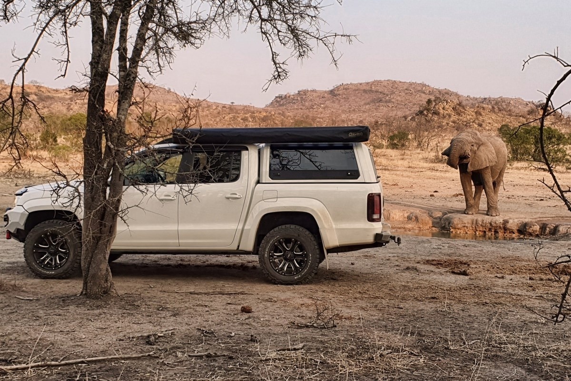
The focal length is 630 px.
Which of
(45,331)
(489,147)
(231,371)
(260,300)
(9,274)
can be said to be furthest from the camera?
(489,147)

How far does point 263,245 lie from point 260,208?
453 mm

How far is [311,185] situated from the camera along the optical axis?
311 inches

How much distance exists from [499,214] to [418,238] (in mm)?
3152

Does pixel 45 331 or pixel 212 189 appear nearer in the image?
pixel 45 331

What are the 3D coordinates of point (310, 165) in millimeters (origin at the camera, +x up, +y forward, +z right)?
(313, 7996, 325)

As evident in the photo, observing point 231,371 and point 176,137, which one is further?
point 176,137

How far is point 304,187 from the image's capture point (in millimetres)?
7879

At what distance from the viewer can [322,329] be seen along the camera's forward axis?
583 cm

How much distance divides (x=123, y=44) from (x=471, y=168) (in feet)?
34.4

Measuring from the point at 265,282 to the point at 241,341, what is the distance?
2739mm

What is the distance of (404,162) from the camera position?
27.1m

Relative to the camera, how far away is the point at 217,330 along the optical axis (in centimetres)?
578

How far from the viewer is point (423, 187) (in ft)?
67.3

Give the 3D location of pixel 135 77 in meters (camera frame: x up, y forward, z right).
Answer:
(1.14, 6.33, -1.52)

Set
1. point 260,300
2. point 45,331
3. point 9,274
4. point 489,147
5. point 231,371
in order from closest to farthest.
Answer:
point 231,371, point 45,331, point 260,300, point 9,274, point 489,147

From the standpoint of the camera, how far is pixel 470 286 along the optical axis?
8211mm

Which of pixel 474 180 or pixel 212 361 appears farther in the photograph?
pixel 474 180

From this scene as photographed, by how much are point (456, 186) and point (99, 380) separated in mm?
17728

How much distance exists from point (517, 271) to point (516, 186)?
11.9 m

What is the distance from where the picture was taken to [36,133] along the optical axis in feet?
92.6

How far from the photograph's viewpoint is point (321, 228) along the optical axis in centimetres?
777

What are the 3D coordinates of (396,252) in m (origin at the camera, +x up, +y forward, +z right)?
(-1.09, 11.01, 1.94)
